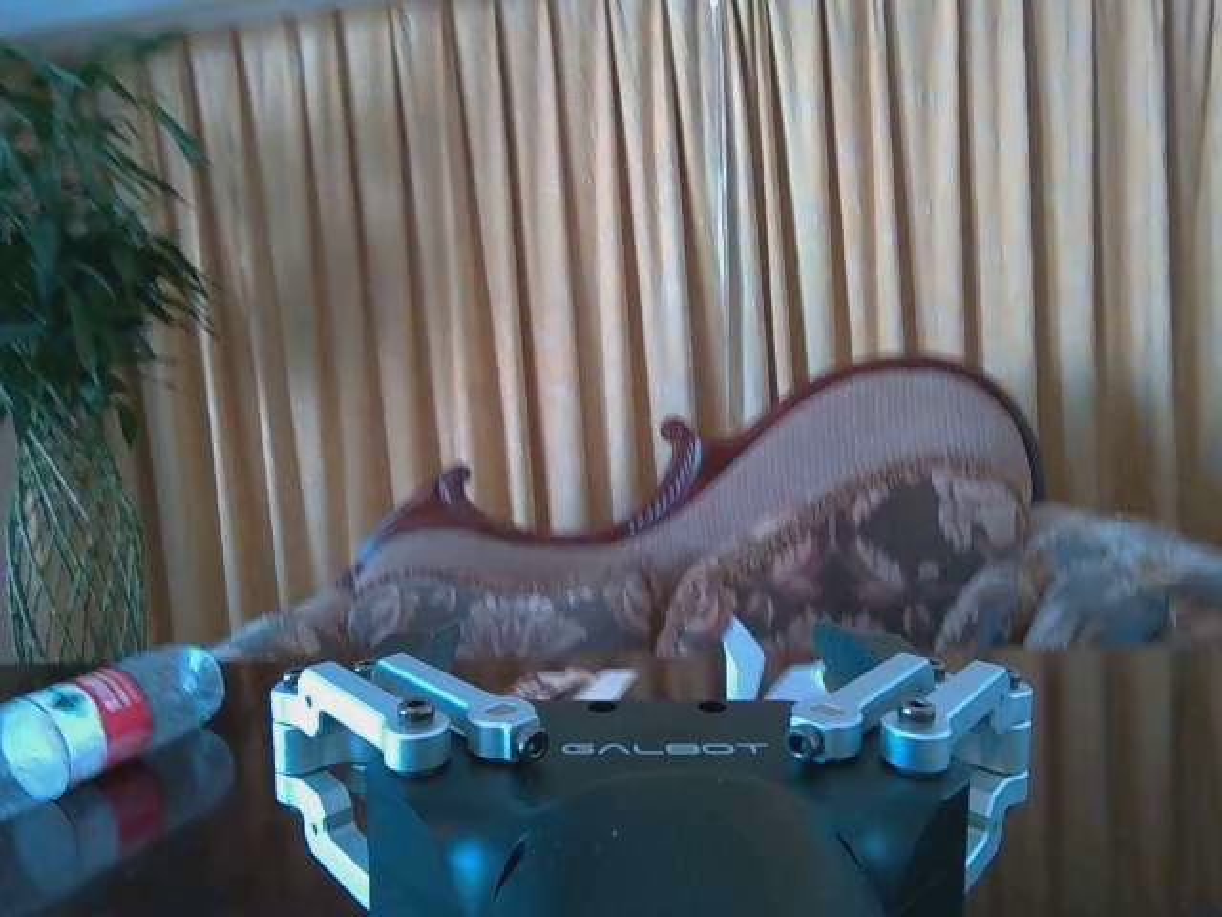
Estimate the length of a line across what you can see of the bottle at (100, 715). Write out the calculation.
Physical size ≈ 6.0 cm
Endpoints: (86, 675), (117, 763)
Apparent size = √((117 − 86)² + (763 − 675)²) = 93 px
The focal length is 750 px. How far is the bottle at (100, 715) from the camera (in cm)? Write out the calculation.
Depth = focal length × physical size ÷ apparent size = 750 × 6.0 ÷ 93 = 48.4 cm
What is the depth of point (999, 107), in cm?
213.0
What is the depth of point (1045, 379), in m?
2.169
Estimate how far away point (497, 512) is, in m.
2.433
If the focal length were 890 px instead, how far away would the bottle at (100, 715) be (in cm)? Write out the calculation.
Depth = focal length × physical size ÷ apparent size = 890 × 6.0 ÷ 93 = 57.4 cm
